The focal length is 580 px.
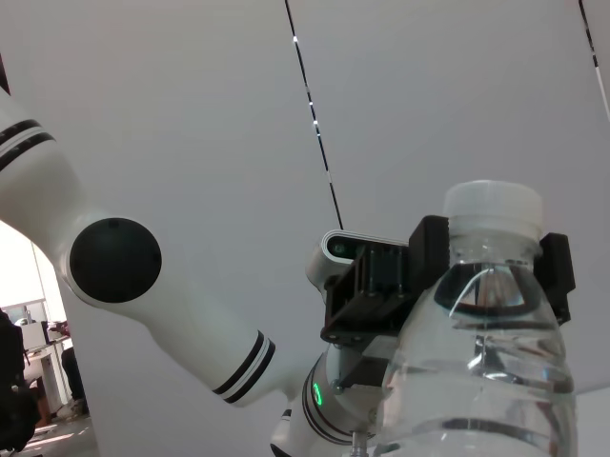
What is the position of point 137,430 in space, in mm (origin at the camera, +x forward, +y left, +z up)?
(791, 236, -274)

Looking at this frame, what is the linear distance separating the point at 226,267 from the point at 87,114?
280 millimetres

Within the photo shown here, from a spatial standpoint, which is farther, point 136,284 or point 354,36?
point 354,36

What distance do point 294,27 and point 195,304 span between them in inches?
20.36

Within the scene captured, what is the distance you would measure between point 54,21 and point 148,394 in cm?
52.3

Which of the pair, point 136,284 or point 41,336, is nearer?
point 136,284

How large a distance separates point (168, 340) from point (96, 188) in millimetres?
448

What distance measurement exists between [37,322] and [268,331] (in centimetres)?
395.5

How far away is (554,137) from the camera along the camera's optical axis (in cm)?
81.5

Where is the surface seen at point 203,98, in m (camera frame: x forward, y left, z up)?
(0.799, 0.149, 0.181)

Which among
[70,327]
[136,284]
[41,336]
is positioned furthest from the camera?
[41,336]

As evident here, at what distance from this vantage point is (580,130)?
0.815 m

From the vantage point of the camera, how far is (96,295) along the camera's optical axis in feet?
1.249

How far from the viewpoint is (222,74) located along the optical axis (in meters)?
0.799

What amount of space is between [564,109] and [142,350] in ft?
2.209

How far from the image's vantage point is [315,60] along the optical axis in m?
0.805

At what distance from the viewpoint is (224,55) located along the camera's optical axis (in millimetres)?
799

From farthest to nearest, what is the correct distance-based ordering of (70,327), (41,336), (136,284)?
1. (41,336)
2. (70,327)
3. (136,284)

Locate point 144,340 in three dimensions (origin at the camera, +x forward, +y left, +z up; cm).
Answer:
(79.0, 22.8, -15.1)

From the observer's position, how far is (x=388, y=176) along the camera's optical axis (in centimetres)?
81.1

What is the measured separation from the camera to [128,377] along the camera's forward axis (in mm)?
789

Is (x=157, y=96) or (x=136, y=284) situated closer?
(x=136, y=284)

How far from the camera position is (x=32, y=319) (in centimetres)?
442.2
